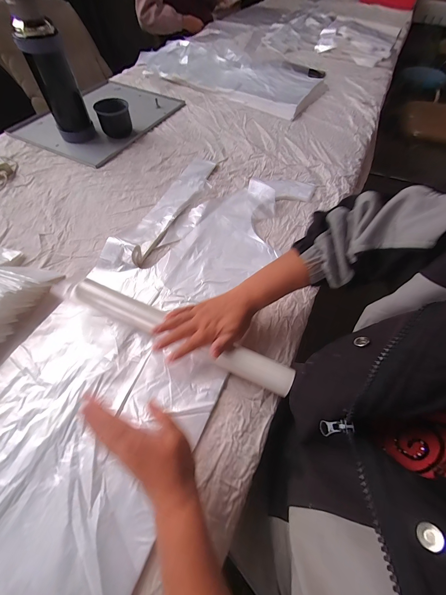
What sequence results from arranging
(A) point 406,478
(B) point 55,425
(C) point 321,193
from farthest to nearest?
(C) point 321,193
(B) point 55,425
(A) point 406,478

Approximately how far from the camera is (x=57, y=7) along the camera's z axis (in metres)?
1.035

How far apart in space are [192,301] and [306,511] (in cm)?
31.5

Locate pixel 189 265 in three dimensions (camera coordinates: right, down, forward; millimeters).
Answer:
(-65, -61, 486)

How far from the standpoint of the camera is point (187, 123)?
773 mm

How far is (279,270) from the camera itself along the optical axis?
36.5 cm

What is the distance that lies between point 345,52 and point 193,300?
1.376m

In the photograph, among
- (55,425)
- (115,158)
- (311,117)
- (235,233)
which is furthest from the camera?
(311,117)

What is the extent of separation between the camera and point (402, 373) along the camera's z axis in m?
0.163

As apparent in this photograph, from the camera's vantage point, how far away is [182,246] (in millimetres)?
512

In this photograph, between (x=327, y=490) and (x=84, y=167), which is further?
(x=84, y=167)

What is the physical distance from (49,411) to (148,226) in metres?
0.364

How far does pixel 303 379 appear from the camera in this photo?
0.712 feet

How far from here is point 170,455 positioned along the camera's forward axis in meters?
0.258

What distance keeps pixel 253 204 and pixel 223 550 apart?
57.8 cm

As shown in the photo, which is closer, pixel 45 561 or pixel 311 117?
pixel 45 561

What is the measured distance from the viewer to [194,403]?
14.10 inches

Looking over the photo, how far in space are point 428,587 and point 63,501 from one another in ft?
1.136

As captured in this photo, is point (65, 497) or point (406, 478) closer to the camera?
point (406, 478)

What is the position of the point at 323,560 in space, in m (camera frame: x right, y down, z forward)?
(0.067, 0.177, 0.171)

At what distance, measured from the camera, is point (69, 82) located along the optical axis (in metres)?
0.640

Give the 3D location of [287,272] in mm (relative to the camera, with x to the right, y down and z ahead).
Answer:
(92, -35, 361)

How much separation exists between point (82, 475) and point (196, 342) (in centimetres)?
20.8
